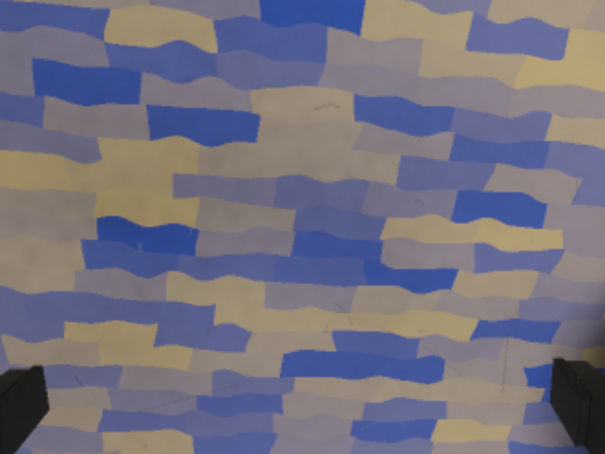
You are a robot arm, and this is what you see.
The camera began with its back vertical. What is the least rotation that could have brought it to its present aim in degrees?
about 67°
